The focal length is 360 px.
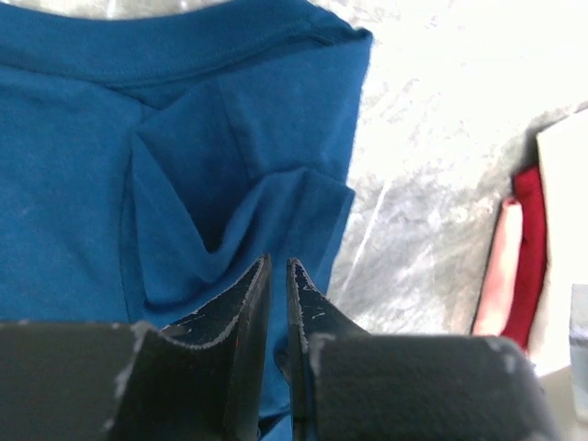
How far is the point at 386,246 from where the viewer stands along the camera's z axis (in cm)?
27.9

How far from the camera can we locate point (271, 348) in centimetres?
21.6

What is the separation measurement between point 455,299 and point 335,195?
0.254m

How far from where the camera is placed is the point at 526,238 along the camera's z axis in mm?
343

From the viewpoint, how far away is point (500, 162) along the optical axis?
32.0 centimetres

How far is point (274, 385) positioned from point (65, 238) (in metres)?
0.143

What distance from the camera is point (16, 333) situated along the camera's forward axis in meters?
0.033

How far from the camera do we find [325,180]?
186 millimetres

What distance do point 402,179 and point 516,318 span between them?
23.8cm

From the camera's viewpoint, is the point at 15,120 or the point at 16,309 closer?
the point at 15,120

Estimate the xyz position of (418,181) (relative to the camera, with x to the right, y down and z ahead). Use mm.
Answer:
(95, -31, 270)

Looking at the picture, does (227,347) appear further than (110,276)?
No

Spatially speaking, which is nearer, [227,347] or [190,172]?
[227,347]

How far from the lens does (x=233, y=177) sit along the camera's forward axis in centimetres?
17.1

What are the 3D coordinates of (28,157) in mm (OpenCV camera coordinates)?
(-99, -24, 132)

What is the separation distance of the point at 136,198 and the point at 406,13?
18.2 cm

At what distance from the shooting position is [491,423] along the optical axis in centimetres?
2.9

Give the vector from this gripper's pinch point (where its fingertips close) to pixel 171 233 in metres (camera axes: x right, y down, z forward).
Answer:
(-0.048, -0.013, 0.009)

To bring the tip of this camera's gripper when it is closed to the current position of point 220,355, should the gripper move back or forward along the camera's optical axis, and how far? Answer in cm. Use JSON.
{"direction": "back", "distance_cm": 8.9}

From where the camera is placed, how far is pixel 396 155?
0.247 m

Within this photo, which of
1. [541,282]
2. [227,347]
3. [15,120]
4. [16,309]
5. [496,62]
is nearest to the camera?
[227,347]

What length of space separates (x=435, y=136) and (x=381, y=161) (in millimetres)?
53

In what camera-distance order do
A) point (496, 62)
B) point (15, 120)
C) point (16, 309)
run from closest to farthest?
point (15, 120), point (16, 309), point (496, 62)

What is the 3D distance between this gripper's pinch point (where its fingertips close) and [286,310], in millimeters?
68

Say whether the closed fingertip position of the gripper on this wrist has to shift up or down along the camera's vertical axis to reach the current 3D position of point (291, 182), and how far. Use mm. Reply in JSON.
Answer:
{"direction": "up", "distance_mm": 38}

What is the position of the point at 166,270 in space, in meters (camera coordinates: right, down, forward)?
(-0.059, 0.022, 0.168)

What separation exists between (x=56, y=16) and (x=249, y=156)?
0.087 m
